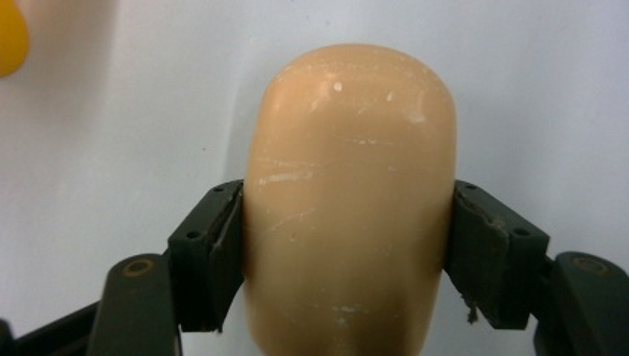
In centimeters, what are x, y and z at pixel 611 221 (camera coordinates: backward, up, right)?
(-10.8, -1.5, 10.2)

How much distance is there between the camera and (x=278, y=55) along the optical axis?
107mm

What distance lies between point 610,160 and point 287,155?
0.359 ft

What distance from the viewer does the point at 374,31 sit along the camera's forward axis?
10.6cm

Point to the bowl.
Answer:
(11, 37)

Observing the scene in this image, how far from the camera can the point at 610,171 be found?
107 mm

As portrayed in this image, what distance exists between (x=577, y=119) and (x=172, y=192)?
0.140 meters

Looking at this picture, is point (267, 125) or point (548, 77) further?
point (548, 77)

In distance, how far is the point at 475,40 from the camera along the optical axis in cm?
10.4

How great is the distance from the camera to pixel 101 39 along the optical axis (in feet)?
0.350

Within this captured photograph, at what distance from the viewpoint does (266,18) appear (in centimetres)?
10.5

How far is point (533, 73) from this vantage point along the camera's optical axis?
0.344 feet

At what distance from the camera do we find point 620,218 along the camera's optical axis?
108 mm

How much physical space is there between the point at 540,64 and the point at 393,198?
0.074 meters

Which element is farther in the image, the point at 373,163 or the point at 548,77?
the point at 548,77

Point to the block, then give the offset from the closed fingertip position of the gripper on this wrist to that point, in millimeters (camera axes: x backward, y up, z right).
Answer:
(349, 193), offset (36, 3, -2)

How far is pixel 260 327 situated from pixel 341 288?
27 millimetres

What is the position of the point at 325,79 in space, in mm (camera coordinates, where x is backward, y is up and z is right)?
(-76, 23, 3)
